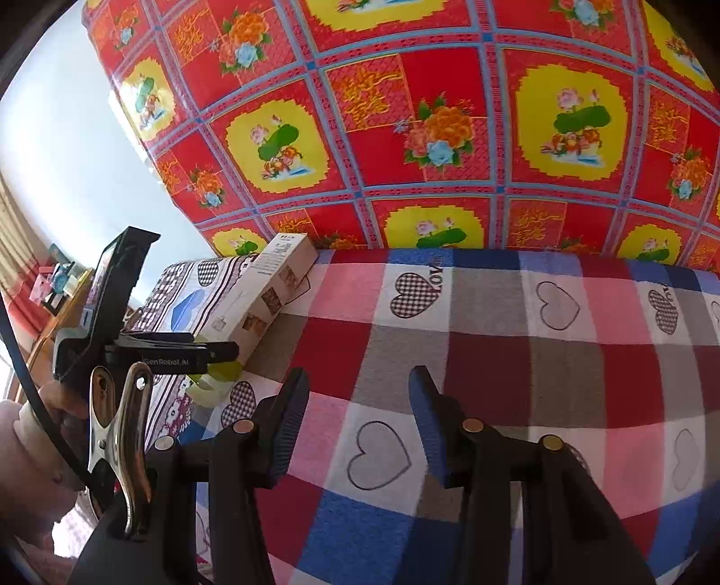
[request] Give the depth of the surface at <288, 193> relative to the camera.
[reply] 29.8 centimetres.
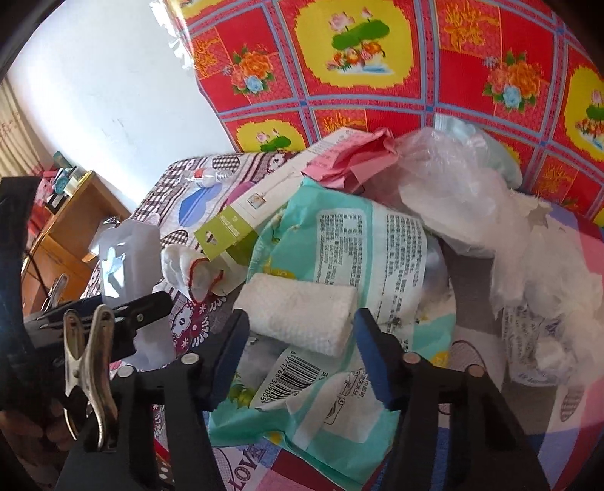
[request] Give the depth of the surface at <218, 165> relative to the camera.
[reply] 34.5 centimetres.
